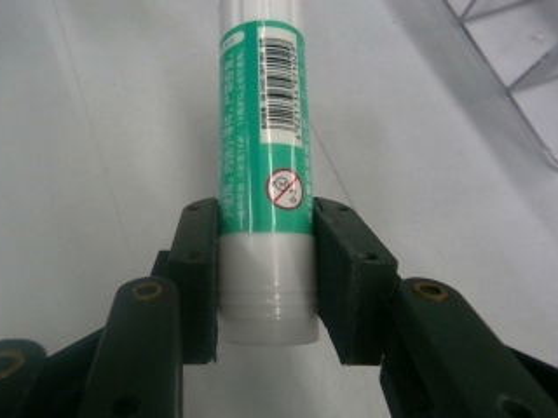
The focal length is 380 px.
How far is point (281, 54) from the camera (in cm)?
8.6
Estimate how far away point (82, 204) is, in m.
0.160
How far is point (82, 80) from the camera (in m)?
0.179
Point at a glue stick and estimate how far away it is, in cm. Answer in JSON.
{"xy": [265, 239], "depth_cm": 7.6}
